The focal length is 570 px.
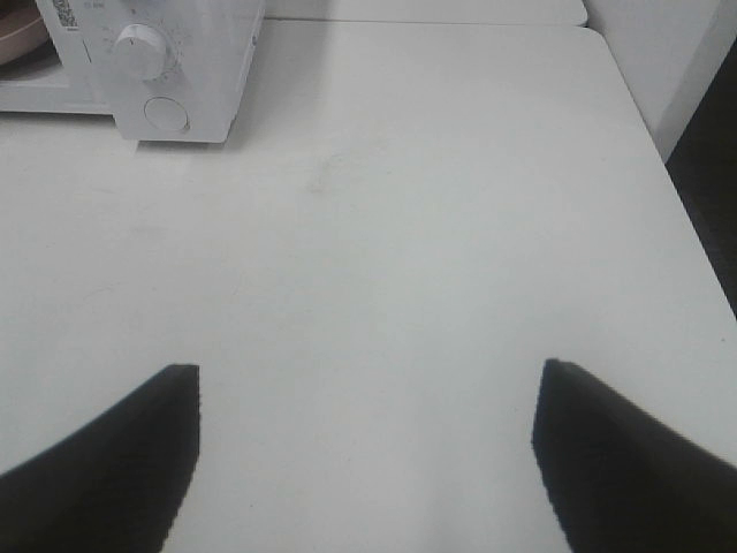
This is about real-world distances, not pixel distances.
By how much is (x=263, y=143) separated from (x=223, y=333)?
0.209m

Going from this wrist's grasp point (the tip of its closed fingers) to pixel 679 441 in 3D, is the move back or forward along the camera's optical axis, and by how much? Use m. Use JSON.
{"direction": "back", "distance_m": 0.033}

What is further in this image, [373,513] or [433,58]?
[433,58]

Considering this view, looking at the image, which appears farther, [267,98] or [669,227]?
[267,98]

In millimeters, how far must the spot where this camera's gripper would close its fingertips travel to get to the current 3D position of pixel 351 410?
256

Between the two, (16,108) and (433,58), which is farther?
(433,58)

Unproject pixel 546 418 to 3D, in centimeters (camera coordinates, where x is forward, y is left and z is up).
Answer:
(11.5, -3.5, -3.3)

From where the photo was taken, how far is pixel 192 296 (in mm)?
425

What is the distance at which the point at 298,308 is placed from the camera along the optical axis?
1.374 ft

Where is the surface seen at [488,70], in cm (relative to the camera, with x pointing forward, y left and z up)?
(62.2, -13.0, 19.8)

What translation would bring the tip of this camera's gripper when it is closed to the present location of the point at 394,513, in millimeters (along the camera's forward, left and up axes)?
(207, -14, -115)

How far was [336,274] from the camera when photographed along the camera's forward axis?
0.439 metres

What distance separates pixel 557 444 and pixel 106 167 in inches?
19.65

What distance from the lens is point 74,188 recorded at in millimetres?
498

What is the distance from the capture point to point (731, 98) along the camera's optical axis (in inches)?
21.00

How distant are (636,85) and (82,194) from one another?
540 millimetres

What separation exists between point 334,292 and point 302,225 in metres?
0.074

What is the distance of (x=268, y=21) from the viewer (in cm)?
68.2

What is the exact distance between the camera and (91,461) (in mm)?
79

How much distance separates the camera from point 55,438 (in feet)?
1.167

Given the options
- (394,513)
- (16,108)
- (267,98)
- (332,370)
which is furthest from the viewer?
(267,98)

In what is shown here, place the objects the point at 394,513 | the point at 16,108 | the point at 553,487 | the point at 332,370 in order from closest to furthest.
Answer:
the point at 553,487 → the point at 394,513 → the point at 332,370 → the point at 16,108

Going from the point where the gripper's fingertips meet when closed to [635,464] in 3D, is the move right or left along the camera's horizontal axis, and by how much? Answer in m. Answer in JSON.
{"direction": "right", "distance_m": 0.038}

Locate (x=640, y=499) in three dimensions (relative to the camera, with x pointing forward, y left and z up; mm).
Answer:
(82, -38, -35)

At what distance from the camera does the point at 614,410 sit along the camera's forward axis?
95 mm

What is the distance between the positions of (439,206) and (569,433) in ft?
1.280

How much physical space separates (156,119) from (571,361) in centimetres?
38.4
